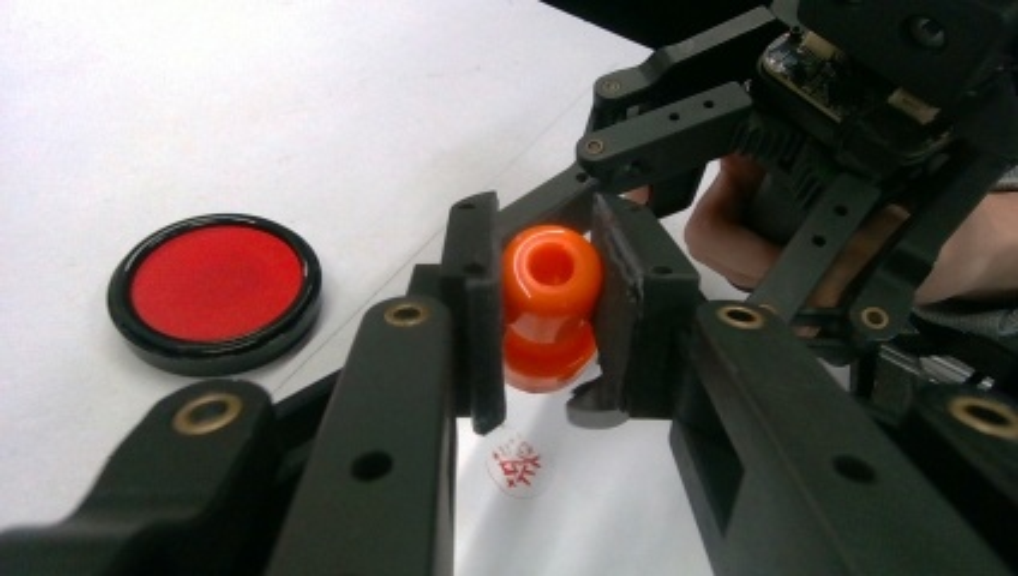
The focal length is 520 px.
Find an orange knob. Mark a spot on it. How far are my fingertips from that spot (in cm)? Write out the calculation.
Where the fingertips would meet: at (532, 265), depth ≈ 10.8 cm
Orange knob: at (548, 258), depth ≈ 9.7 cm
Ahead = object depth - fingertip depth = 9.7 - 10.8 = -1.1 cm
Right of the fingertips ≈ 0.3 cm
Down from the fingertips ≈ -0.1 cm
Total distance = √(ahead² + right² + down²) = √((-1.1)² + 0.3² + (-0.1)²) = 1.1 cm
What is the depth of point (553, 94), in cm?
36.2
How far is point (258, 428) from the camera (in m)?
0.055
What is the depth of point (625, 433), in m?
0.198
